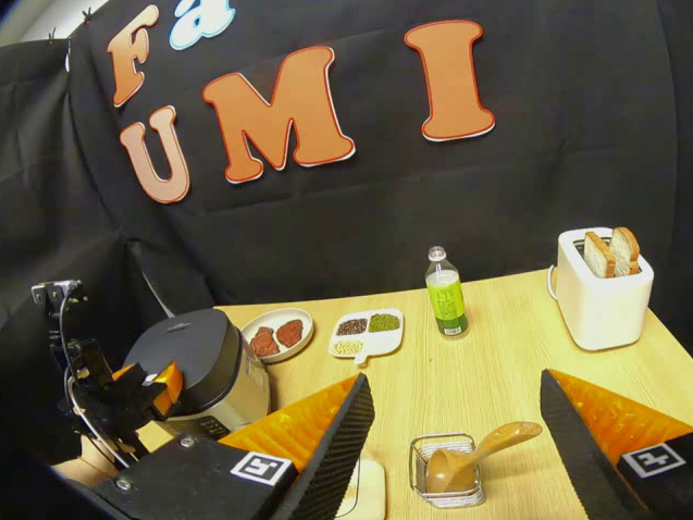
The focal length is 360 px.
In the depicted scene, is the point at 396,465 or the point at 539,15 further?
the point at 539,15

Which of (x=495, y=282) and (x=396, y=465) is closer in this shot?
(x=396, y=465)

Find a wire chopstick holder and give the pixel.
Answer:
(458, 498)

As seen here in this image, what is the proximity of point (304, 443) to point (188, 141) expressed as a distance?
101.3 centimetres

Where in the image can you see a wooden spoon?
(480, 453)

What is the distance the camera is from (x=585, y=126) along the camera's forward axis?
2.015ft

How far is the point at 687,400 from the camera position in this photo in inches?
10.65

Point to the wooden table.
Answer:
(511, 347)

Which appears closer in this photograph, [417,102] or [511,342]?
[511,342]

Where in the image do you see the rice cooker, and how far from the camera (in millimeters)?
[206, 363], 469 millimeters

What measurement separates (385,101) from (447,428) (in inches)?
29.63

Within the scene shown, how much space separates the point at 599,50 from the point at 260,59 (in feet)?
2.782

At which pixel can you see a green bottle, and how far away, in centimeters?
(446, 295), 59.9 centimeters

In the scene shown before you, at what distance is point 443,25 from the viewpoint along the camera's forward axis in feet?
1.956

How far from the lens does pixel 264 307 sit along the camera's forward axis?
1.050m

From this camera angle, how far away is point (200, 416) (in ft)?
1.440

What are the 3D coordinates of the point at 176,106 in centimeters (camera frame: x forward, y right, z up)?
(84.4, -53.9, 47.0)

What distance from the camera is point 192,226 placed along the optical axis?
1.046 m

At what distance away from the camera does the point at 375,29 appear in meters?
0.639

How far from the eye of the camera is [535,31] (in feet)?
1.769

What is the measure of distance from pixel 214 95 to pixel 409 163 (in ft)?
1.890

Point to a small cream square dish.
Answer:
(364, 491)

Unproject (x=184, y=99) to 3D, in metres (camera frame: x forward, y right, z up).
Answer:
(0.830, -0.509, 0.484)
